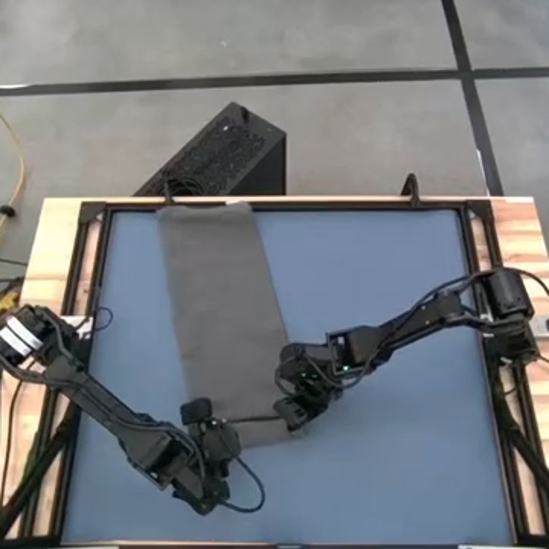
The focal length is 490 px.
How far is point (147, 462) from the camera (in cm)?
72.2
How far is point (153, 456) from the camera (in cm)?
72.7
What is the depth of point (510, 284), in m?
0.689
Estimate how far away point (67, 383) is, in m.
0.649
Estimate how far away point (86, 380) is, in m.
0.665
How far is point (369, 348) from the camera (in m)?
0.801
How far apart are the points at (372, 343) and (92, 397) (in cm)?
43.6
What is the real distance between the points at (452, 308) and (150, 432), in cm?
47.9
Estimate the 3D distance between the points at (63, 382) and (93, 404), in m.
0.056
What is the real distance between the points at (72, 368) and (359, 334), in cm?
44.7
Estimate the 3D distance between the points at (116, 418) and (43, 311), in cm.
18.4
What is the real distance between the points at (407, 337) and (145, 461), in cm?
43.8
